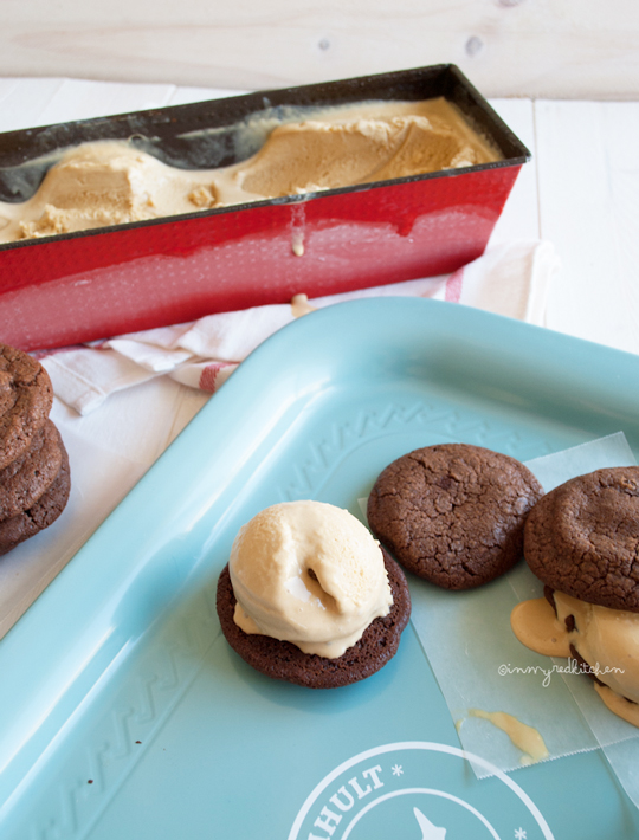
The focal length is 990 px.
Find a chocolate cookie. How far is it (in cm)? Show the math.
Location: (310, 663)
Edges: (232, 646), (400, 634)
Span in pixels = sqrt((400 - 232)^2 + (646 - 634)^2) = 168 px
Real span: about 6.7 cm
Distance = focal length * real span / span in pixels = 990 * 6.7 / 168 = 39.5 cm
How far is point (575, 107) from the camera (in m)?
0.716
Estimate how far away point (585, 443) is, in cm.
46.4
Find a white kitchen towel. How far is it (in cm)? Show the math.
Location: (250, 327)
Edges: (51, 380), (555, 266)
Span in pixels = sqrt((555 - 51)^2 + (380 - 266)^2) = 517 px
Real span: about 27.5 cm
Distance = focal length * real span / span in pixels = 990 * 27.5 / 517 = 52.7 cm
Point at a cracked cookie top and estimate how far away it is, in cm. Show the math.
Location: (453, 512)
Edges: (368, 514), (528, 511)
Span in pixels = sqrt((528 - 368)^2 + (514 - 511)^2) = 160 px
Real span: about 6.9 cm
Distance = focal length * real span / span in pixels = 990 * 6.9 / 160 = 42.7 cm
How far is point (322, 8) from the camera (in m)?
0.660
